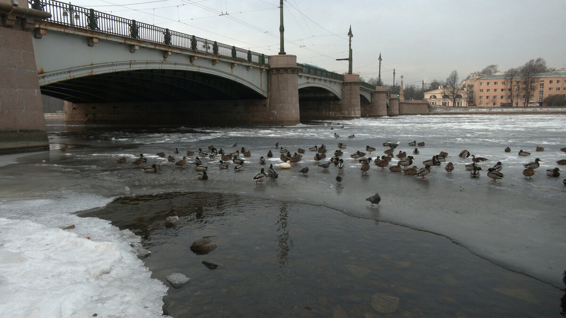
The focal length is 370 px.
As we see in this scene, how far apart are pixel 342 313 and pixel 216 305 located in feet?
4.04

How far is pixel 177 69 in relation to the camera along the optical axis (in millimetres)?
25391

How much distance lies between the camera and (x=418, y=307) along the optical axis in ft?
11.7

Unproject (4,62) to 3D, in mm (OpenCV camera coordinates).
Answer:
(-11332, -3927, 14875)

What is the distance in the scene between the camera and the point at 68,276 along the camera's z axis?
393cm

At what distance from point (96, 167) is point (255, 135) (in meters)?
15.3

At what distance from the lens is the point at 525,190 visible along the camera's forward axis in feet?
26.7

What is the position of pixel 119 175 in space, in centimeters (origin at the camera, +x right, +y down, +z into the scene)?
(-461, 47, 1034)

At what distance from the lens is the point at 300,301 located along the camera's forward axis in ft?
12.1

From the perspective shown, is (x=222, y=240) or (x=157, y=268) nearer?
(x=157, y=268)

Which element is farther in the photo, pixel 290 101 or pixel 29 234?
pixel 290 101

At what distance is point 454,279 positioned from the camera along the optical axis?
13.5ft

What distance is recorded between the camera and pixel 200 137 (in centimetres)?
2523

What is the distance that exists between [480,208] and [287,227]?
147 inches

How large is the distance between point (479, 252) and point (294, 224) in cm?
265

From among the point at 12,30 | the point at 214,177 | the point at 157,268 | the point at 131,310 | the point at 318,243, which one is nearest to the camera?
the point at 131,310

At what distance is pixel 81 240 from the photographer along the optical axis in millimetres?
4852

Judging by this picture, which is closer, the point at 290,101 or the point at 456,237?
the point at 456,237

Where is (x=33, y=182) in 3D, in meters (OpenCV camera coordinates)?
(-6.13, 0.58, 9.01)

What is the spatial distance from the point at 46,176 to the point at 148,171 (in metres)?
2.58

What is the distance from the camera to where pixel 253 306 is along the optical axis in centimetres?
359

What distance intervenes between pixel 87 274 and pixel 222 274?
1460 mm

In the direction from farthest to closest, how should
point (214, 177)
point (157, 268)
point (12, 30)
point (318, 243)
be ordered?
1. point (12, 30)
2. point (214, 177)
3. point (318, 243)
4. point (157, 268)
